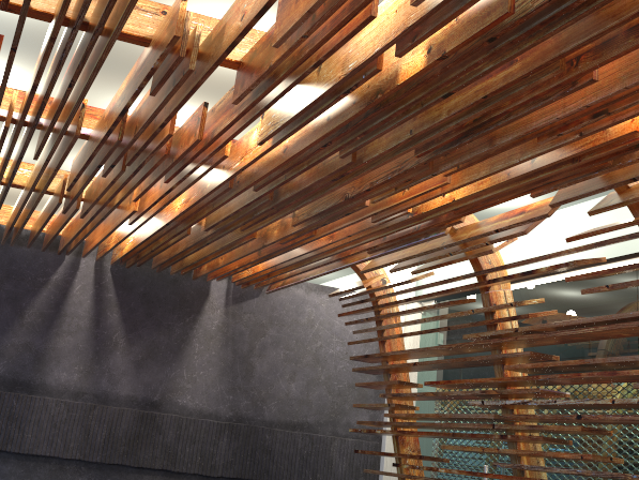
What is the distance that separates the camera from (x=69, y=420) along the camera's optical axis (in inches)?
331

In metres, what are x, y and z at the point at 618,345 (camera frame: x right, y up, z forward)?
(2.10, -0.72, 6.90)

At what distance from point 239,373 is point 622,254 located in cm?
380

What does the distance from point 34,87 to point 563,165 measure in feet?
8.18

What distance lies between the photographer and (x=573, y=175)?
462 centimetres

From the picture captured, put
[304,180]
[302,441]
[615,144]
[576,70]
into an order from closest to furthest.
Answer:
[576,70] → [615,144] → [304,180] → [302,441]

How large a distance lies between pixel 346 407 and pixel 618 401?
4.60m

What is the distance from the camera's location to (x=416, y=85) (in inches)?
145

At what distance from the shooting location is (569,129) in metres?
3.99

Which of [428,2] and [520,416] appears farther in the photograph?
[520,416]

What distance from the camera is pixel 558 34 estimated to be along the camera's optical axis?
3294 millimetres

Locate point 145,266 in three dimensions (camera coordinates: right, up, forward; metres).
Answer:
(-1.60, -0.23, 8.85)

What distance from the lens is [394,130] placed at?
451 cm

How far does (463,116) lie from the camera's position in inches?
158

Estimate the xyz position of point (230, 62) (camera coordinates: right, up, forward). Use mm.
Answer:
(-398, 782, 4135)

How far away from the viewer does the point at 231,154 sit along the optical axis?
537 centimetres

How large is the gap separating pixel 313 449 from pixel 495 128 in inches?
225

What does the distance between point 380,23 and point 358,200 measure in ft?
7.15

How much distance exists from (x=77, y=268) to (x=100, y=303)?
1.22 feet

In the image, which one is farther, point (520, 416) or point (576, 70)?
point (520, 416)

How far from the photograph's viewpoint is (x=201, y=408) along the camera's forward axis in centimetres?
887

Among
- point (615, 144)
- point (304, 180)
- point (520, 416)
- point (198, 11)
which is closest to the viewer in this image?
point (615, 144)

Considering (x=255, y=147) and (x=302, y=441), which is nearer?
(x=255, y=147)
